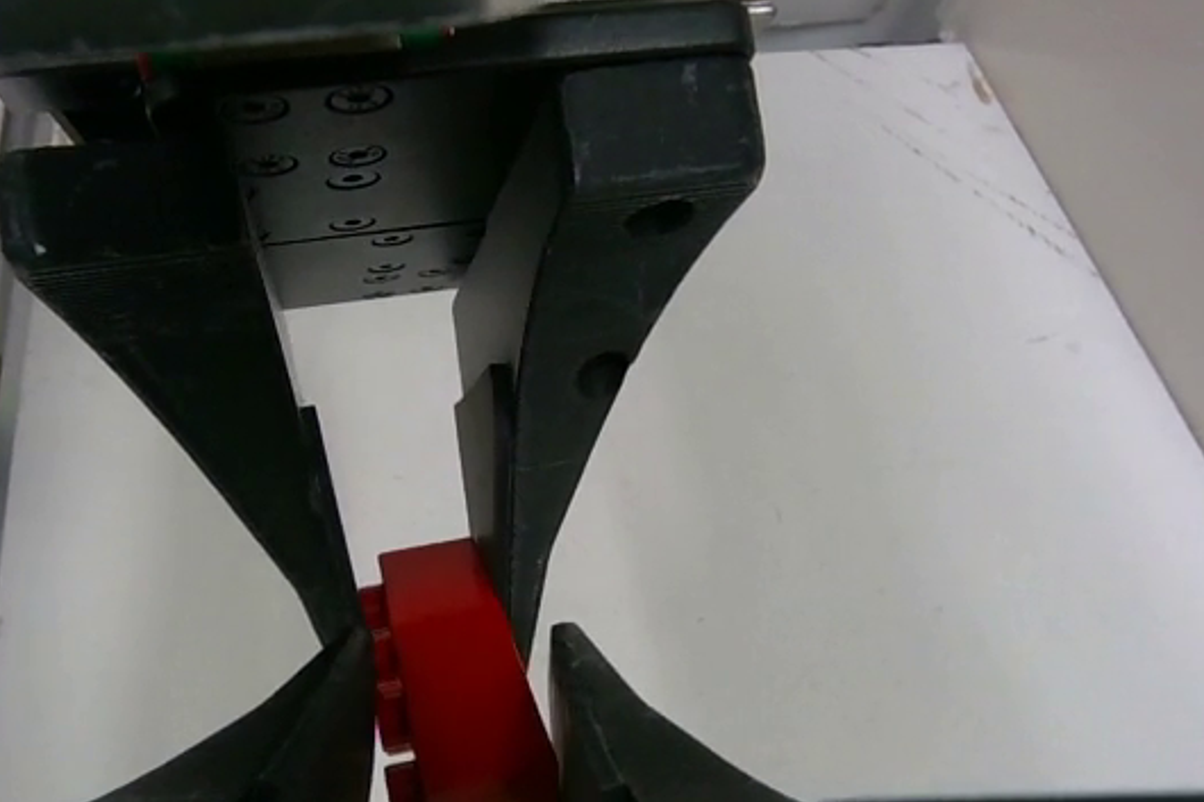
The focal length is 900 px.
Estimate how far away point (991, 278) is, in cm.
59.1
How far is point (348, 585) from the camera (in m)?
0.153
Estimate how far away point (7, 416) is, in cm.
51.6
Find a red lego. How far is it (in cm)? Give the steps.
Position in the image: (455, 700)
Endpoints: (388, 749), (542, 721)
Apparent span = sqrt((542 - 388)^2 + (749 - 721)^2) = 157 px
Real span: about 2.6 cm
Depth = focal length * real span / apparent span = 900 * 2.6 / 157 = 14.9 cm
